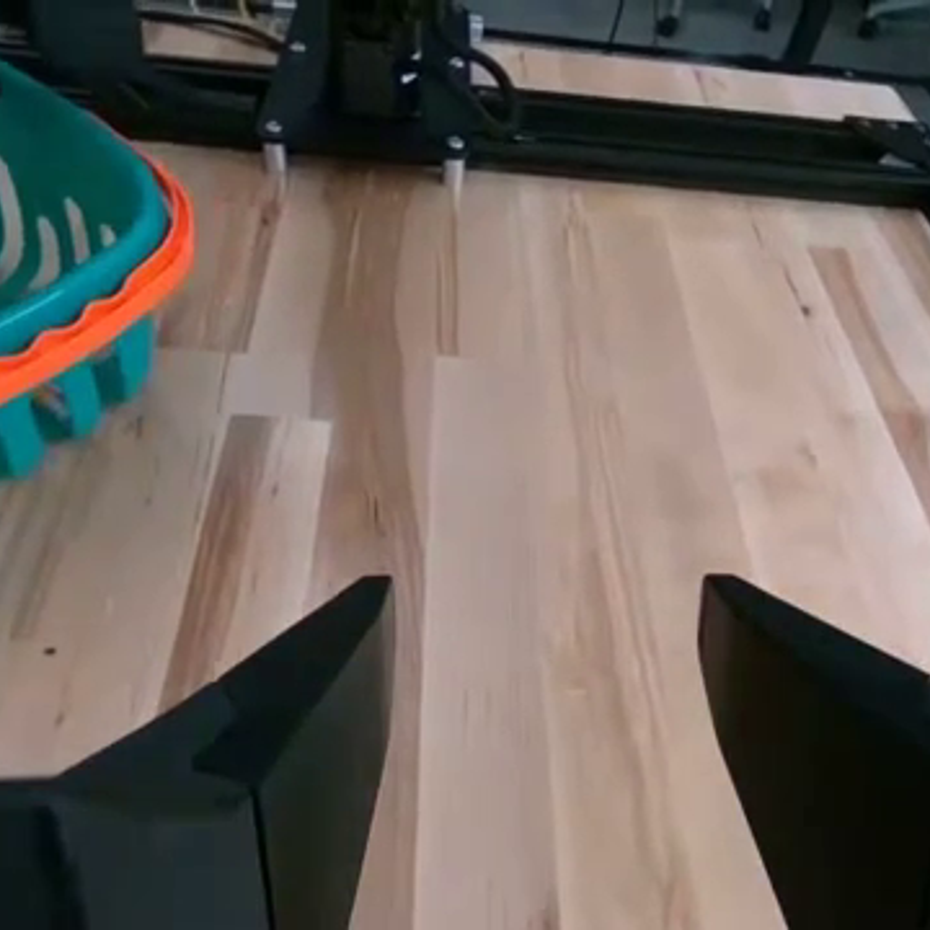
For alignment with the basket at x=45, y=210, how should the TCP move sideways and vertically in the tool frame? You'd go 0.196 m to the left and 0.033 m up.
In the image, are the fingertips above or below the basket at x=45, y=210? The fingertips appear below the basket at x=45, y=210 in the image.
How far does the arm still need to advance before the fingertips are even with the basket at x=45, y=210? Around 0.276 m forward.
